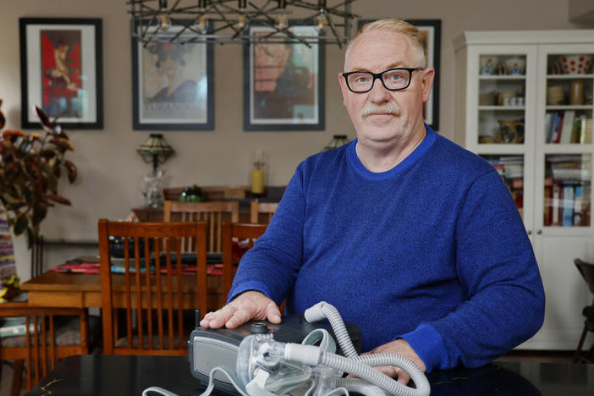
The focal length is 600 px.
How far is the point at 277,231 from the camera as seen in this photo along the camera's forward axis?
53.1 inches

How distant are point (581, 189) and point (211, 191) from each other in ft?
8.07

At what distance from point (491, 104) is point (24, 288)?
2.98 metres

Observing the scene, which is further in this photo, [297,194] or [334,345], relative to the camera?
[297,194]

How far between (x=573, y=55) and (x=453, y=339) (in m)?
3.39

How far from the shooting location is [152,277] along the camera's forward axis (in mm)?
2500

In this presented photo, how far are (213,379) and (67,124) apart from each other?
153 inches

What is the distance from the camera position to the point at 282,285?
128 cm

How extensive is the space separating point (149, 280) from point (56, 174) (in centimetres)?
223

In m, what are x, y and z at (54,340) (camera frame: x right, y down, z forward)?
(-1.00, 0.59, 2.48)

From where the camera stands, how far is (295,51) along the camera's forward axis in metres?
4.28

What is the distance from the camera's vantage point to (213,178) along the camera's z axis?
14.4ft

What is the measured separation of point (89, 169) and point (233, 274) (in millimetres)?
2384

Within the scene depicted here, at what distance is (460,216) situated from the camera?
1157mm

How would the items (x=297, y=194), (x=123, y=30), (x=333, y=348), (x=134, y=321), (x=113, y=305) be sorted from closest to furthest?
(x=333, y=348) → (x=297, y=194) → (x=113, y=305) → (x=134, y=321) → (x=123, y=30)

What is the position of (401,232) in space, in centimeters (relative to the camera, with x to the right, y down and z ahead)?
(20, 7, 118)

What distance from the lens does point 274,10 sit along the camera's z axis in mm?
2773

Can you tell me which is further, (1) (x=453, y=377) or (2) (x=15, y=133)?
(2) (x=15, y=133)

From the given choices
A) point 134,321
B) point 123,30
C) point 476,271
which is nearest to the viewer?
point 476,271

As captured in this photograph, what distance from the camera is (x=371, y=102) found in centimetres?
125

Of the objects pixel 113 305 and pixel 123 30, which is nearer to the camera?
pixel 113 305

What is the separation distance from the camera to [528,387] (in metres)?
0.94

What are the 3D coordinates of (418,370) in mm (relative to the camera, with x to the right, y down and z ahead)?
(171, 243, 851)
